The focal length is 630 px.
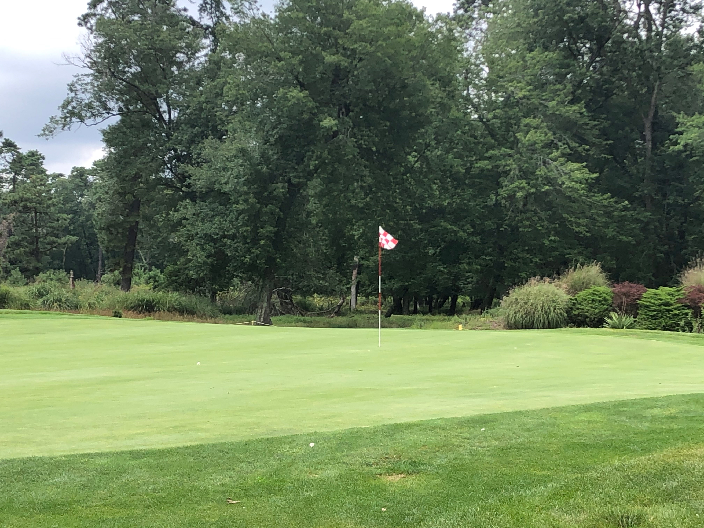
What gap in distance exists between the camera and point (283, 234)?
1124 inches

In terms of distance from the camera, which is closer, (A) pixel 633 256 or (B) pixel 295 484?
(B) pixel 295 484

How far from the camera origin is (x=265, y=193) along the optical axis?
26.7 meters

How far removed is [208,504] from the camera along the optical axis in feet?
11.4

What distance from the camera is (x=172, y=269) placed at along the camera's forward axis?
32250 millimetres

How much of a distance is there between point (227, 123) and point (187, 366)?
22.2 m

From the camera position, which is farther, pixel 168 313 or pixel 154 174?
pixel 154 174

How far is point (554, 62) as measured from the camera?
3181 centimetres

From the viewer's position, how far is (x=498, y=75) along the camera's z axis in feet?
102

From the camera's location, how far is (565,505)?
11.1ft

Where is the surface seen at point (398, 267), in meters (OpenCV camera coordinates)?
(2.42, 0.20, 33.28)

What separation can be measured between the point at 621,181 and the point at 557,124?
497 cm

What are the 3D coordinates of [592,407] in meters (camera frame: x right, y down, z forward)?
(2.18, 1.31, 5.76)

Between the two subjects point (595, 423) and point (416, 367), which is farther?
point (416, 367)

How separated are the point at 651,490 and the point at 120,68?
3360cm

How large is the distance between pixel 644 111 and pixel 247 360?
3111 centimetres

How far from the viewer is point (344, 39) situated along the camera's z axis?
25.0 m

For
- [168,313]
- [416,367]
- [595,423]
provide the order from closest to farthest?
1. [595,423]
2. [416,367]
3. [168,313]

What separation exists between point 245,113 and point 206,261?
6495 mm

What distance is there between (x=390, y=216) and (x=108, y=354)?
1995 centimetres

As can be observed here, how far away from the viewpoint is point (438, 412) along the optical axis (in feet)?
19.0

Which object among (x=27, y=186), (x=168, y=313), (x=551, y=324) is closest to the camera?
(x=551, y=324)

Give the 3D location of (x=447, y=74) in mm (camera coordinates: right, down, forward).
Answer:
(4221, -8408, 28094)
